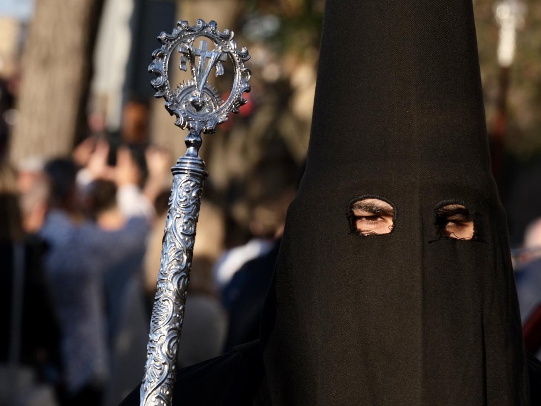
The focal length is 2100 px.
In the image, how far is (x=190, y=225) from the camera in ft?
17.4

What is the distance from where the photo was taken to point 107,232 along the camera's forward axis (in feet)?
42.4

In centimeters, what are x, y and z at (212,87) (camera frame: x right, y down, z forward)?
(-15, -30, 551)

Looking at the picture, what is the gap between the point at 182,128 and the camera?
547 cm

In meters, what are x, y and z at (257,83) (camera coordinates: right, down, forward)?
(-0.27, -2.52, 44.35)

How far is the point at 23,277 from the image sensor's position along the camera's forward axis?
1058cm

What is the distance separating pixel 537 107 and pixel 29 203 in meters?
38.3

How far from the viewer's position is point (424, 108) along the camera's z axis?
5723 mm

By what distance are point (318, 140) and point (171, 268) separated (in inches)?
31.3

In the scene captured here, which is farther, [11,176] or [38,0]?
[38,0]

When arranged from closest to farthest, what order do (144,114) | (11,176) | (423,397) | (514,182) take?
(423,397) → (11,176) → (144,114) → (514,182)

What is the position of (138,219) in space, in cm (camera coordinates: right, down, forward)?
(-88, 11, 1391)

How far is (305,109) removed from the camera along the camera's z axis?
140 ft

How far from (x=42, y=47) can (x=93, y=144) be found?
1.11 m

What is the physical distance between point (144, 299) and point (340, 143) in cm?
540

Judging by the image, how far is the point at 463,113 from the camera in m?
5.76

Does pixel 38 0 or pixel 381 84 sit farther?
pixel 38 0

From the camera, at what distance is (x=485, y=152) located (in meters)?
5.82

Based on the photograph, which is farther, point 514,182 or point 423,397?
point 514,182

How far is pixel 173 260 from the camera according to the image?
17.3 feet

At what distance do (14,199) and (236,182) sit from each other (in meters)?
28.4

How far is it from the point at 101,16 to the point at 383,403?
12450 mm

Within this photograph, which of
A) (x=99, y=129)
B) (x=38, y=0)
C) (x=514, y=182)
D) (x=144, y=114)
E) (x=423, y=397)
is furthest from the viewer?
(x=514, y=182)
